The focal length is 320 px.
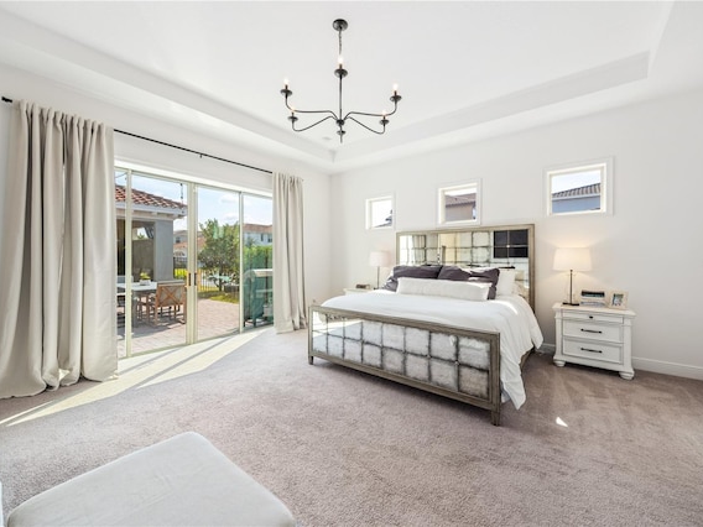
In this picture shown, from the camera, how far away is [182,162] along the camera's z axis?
407 cm

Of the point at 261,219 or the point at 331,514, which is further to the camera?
the point at 261,219

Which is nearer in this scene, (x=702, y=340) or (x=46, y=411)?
(x=46, y=411)

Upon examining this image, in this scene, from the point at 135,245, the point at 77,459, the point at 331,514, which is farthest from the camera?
the point at 135,245

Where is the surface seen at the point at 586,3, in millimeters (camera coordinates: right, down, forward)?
(1727, -1917, 2344)

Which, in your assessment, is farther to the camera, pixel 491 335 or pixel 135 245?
pixel 135 245

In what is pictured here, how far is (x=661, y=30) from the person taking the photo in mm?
2453

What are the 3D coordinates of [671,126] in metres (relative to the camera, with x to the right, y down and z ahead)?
(3.31, -1.41, 3.29)

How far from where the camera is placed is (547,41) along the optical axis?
274 cm

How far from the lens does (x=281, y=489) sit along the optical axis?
1713mm

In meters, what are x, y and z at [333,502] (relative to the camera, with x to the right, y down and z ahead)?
(-0.09, 1.22, 1.62)

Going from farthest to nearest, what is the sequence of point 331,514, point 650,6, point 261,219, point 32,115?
point 261,219 > point 32,115 > point 650,6 > point 331,514

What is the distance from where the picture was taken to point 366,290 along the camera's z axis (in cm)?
539

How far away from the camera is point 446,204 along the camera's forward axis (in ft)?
16.3

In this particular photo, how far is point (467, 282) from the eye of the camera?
365 centimetres

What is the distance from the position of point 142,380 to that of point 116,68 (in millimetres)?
2996

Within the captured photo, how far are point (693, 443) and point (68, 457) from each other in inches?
158

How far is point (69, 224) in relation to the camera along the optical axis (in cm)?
306

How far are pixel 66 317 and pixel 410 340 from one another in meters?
3.29

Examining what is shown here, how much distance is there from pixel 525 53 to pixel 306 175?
373 centimetres

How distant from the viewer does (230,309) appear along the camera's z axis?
16.2ft

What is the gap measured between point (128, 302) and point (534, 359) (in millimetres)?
4944

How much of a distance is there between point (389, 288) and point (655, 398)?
284 cm
